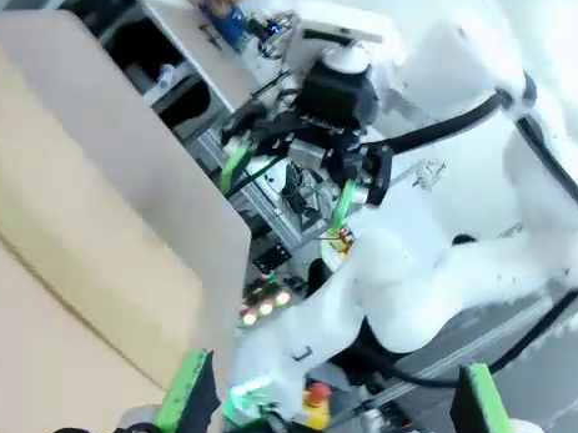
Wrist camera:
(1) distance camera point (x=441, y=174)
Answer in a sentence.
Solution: Point (x=441, y=174) appears at a camera distance of 3.15 meters.
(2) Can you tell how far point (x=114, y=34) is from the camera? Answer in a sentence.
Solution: The depth at point (x=114, y=34) is 2.23 meters.
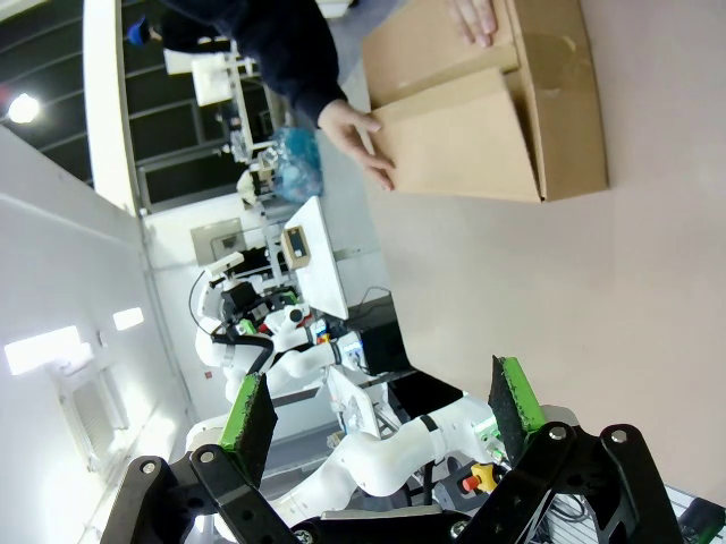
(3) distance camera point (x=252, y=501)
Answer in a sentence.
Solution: Point (x=252, y=501) appears at a camera distance of 0.08 meters.
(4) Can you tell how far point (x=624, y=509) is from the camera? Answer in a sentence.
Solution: The depth at point (x=624, y=509) is 0.07 meters.
